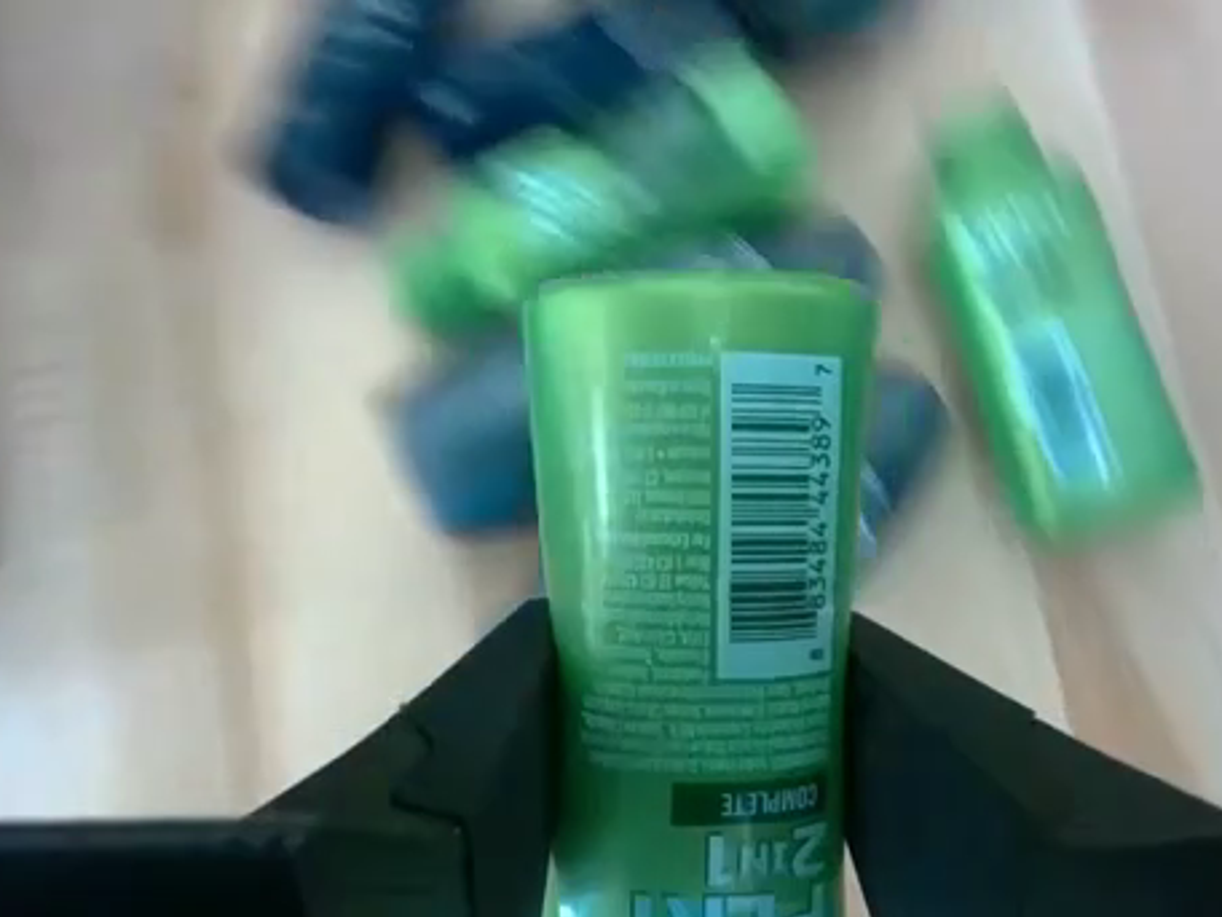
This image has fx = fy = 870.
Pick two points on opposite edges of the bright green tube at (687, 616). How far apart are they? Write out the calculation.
Actual size: about 3.0 cm
Opposite edges: (550, 616), (850, 616)
Size in pixels = 850 - 550 = 300 px
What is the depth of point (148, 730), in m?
0.20
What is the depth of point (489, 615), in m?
0.20
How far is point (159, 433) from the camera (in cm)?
21.1
